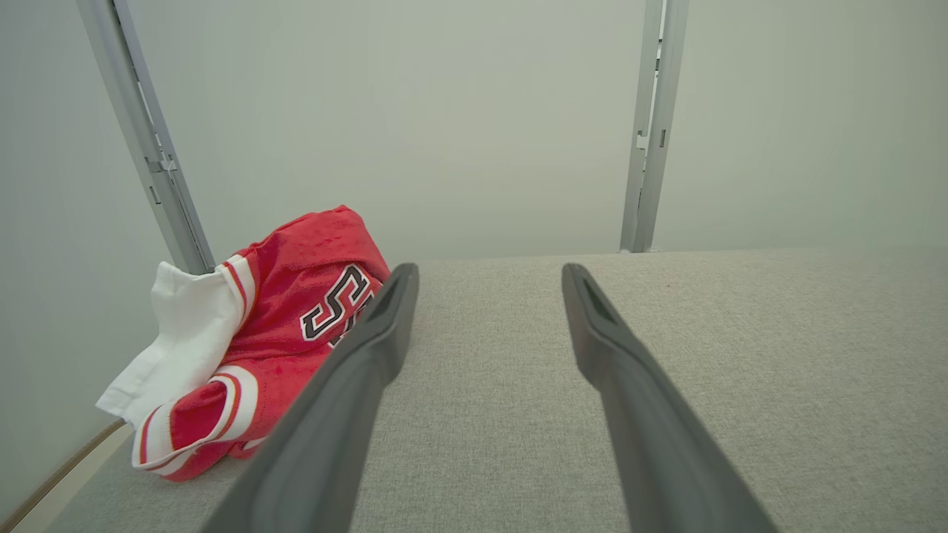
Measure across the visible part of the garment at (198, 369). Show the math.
True size ≈ 19.9 cm
Endpoints: (131, 457), (319, 212)
Apparent size = sqrt((319 - 131)^2 + (457 - 212)^2) = 309 px
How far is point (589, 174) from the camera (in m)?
0.753
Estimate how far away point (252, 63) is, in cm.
67.5
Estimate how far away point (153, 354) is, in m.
0.263
